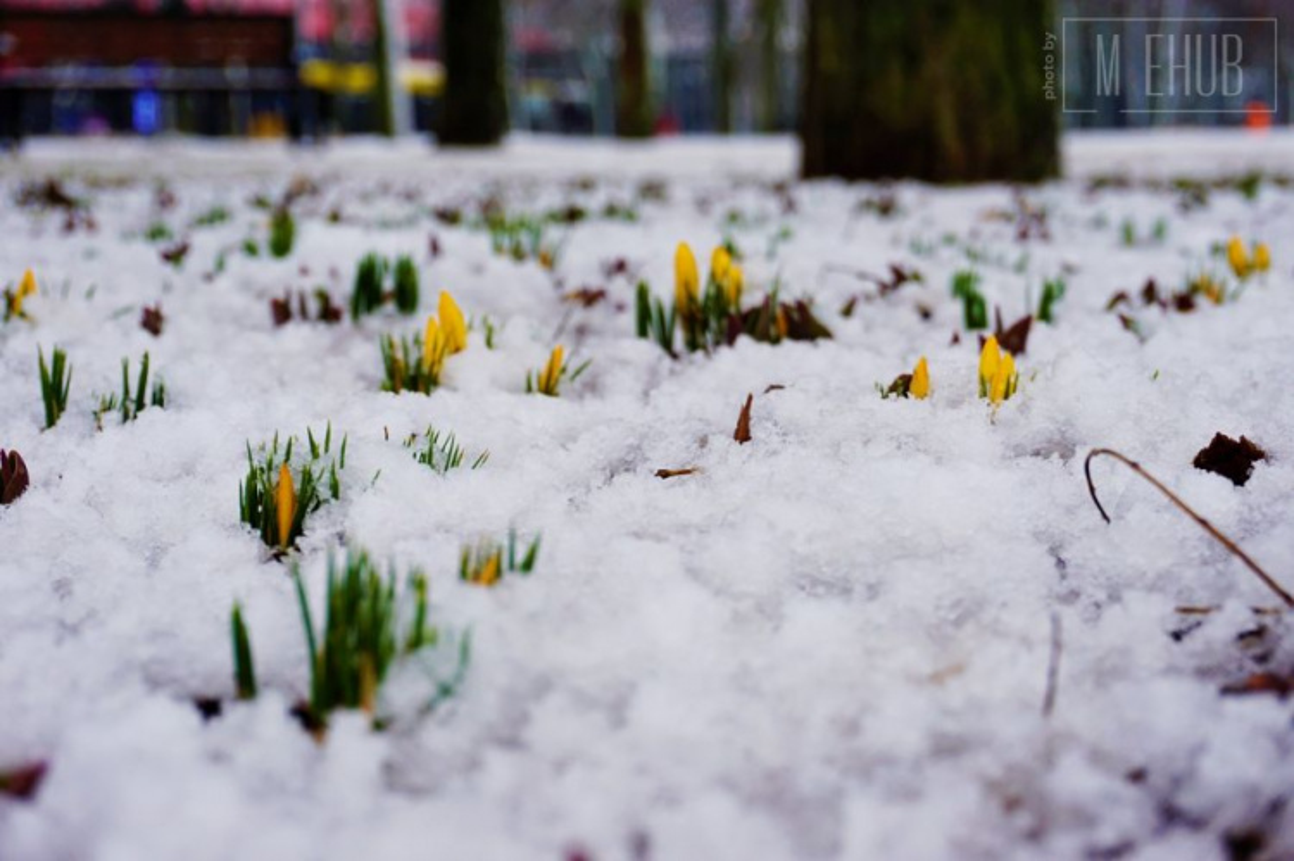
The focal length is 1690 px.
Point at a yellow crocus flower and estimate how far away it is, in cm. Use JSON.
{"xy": [285, 504], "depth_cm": 76.8}
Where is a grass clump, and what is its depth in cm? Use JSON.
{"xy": [359, 641], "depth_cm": 64.9}
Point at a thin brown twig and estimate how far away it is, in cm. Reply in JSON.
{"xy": [1053, 666], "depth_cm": 64.0}
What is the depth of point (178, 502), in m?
0.818
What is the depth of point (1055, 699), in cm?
65.5
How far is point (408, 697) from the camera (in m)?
0.648
